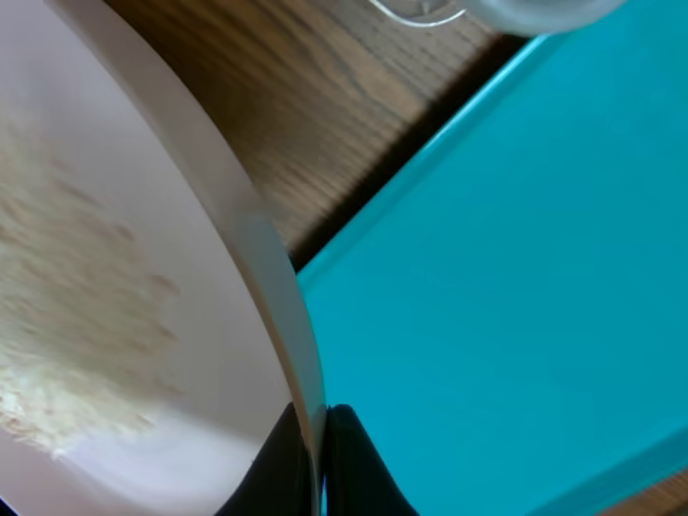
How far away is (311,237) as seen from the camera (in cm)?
21.6

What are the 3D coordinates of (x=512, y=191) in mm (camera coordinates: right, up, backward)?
(75, 30, -211)

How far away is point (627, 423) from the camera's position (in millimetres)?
313

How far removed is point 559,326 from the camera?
259 mm

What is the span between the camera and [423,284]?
23.5cm

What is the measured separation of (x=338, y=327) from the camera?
245mm

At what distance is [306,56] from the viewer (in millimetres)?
173

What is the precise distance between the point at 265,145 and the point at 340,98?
0.035 m

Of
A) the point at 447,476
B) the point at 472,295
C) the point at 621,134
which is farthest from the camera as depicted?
the point at 447,476

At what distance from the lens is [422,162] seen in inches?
7.65

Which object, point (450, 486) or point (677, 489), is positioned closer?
point (450, 486)

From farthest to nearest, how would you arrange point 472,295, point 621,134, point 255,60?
1. point 472,295
2. point 621,134
3. point 255,60

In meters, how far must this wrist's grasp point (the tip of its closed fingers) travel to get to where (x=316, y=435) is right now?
0.016

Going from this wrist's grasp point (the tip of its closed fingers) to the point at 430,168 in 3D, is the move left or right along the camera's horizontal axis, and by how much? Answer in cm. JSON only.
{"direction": "right", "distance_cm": 4.2}

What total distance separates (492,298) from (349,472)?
19.5cm

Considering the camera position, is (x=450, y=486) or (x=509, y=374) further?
(x=450, y=486)

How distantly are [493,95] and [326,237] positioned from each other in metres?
0.092

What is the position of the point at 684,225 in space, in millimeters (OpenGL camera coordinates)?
(163, 15, -230)

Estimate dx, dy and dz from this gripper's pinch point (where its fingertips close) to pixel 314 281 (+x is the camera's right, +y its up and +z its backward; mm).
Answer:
(-9, 22, -132)

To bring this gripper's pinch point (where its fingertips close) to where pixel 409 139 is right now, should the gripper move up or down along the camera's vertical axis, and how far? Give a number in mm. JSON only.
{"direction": "up", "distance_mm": 83}

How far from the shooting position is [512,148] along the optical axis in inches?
7.85

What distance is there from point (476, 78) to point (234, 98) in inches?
3.71

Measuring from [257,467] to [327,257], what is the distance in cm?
15.5

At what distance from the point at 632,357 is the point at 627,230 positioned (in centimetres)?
9.3

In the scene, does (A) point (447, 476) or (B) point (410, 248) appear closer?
(B) point (410, 248)

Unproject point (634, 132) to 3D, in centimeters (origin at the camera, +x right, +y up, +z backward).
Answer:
(12.2, 5.3, -20.1)

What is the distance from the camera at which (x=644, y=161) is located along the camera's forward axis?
209 mm
